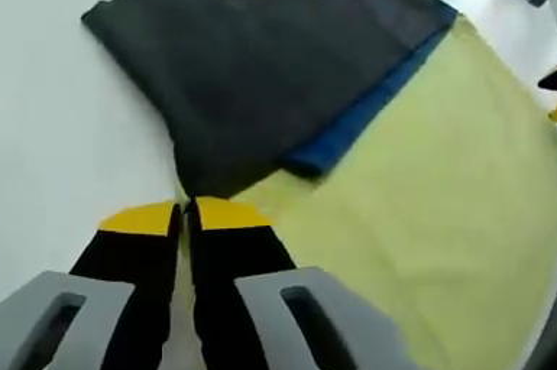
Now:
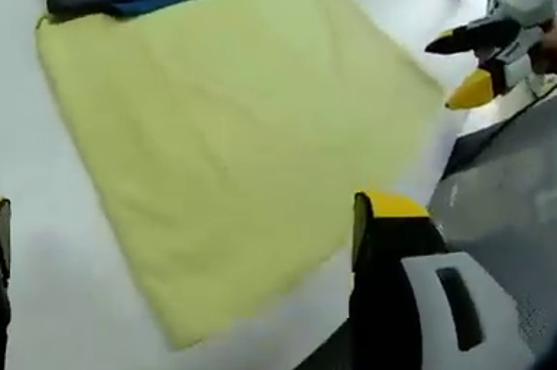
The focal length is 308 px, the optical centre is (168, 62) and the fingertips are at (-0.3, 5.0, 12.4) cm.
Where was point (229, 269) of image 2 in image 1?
out of view
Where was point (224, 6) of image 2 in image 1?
[412, 105]
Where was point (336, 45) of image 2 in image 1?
[508, 138]
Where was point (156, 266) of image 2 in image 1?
out of view
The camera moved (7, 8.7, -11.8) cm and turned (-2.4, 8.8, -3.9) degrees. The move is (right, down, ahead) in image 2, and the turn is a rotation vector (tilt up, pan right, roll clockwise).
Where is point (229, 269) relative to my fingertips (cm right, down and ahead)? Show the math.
Same point in image 1: out of view, so can't triangulate
Estimated depth ≈ 13.3 cm
Right of the camera ≈ 3.2 cm
Down from the camera ≈ 10.9 cm
Offset = (right, down, depth) − fingertips = (3.2, 10.9, 13.3) − (-0.3, 5.0, 12.4) = (3.5, 5.9, 0.9) cm
Between the fingers? no
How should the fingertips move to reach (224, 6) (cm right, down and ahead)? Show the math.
Same point in image 1: (412, 105)
Lens distortion: too large to triangulate
Estimated depth ≈ 28.4 cm
Right of the camera ≈ 5.3 cm
Down from the camera ≈ -5.3 cm
Offset = (right, down, depth) − fingertips = (5.3, -5.3, 28.4) − (-0.3, 5.0, 12.4) = (5.6, -10.3, 16.0) cm
Between the fingers? no
